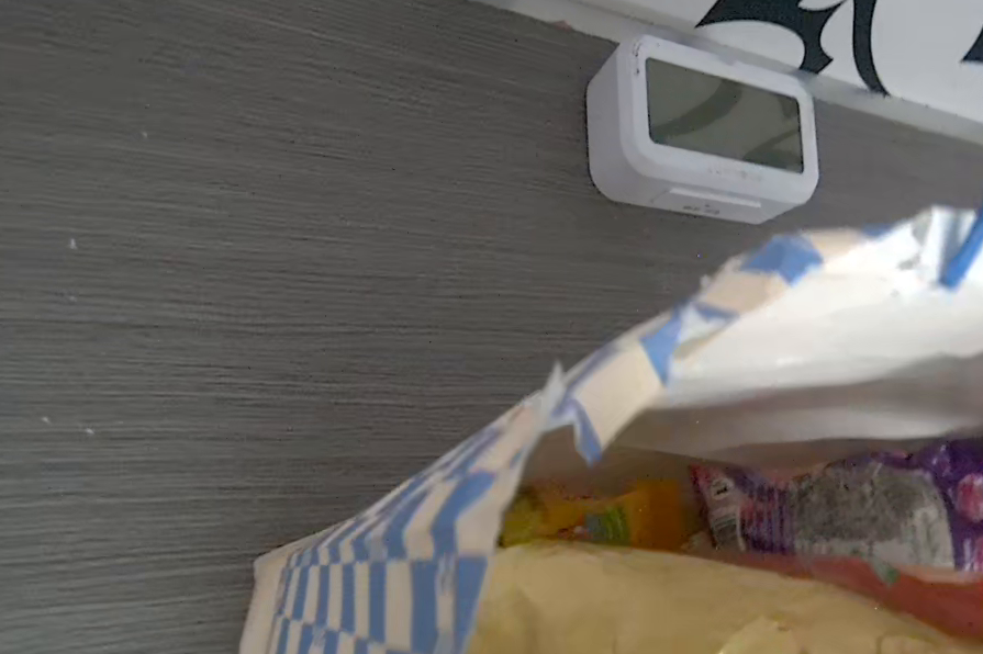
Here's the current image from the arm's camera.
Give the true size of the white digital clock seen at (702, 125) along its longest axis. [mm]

It measures roughly 144 millimetres.

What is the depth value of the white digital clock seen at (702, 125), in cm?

Estimated at 41.2 centimetres.

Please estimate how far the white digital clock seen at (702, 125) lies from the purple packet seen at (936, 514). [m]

Around 0.243 metres.

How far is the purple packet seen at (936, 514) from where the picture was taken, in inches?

Roughly 10.3 inches.

